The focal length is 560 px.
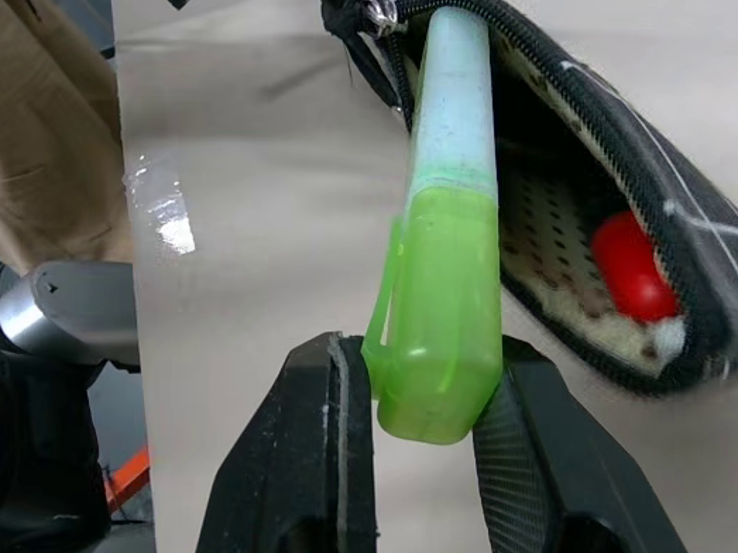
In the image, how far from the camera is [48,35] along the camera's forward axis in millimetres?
743

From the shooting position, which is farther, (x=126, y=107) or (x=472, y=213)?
(x=126, y=107)

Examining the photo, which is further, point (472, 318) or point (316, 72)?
point (316, 72)

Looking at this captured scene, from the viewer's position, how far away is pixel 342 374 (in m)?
0.08

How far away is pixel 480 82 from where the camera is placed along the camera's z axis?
4.60 inches

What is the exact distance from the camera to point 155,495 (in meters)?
0.20

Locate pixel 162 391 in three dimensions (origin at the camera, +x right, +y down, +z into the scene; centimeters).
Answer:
(-8.4, 4.7, 22.2)

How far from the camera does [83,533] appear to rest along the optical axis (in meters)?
0.34

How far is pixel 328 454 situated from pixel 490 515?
3.0 centimetres

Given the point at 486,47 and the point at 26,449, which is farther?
the point at 26,449

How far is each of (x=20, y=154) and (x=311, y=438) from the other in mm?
826

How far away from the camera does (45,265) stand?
0.40m

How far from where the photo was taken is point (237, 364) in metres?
0.22

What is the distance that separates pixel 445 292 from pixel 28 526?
346 millimetres

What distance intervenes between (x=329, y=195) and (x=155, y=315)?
3.70 inches

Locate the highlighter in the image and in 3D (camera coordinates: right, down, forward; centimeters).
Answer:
[442, 274], at (1.1, 0.0, 8.4)

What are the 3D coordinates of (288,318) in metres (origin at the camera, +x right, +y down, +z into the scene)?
(-0.033, 0.017, 0.225)

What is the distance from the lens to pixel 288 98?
0.29 metres
